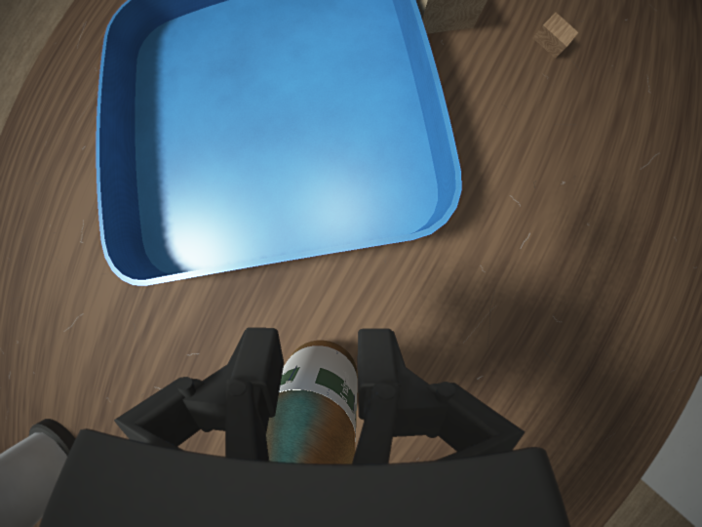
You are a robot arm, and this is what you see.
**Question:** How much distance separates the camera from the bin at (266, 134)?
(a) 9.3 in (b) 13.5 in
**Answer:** a

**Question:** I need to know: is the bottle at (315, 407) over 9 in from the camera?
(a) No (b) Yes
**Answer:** a

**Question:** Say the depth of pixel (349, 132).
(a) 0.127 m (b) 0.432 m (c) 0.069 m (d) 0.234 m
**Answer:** d

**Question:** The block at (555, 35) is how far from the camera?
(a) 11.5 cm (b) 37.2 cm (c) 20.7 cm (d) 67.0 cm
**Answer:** c

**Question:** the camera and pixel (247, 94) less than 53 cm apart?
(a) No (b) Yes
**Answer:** b

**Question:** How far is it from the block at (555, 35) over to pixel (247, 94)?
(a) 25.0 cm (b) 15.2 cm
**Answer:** a

